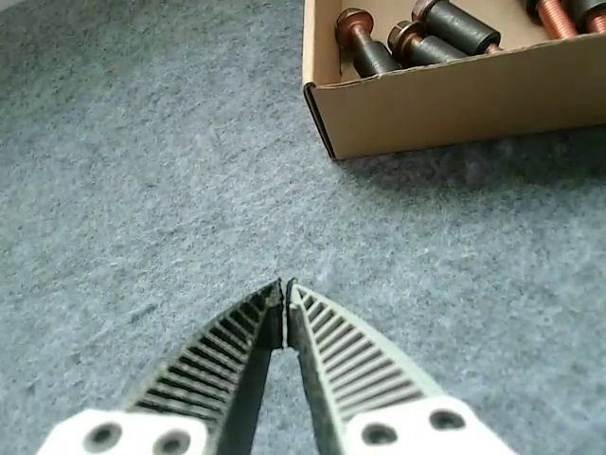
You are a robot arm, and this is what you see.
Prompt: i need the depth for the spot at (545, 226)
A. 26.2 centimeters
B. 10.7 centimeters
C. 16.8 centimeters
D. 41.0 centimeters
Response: C

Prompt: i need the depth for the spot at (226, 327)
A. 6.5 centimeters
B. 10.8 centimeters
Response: B

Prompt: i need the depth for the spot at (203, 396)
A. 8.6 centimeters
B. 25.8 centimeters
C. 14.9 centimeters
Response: A

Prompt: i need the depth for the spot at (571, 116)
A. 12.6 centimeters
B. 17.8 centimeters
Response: B

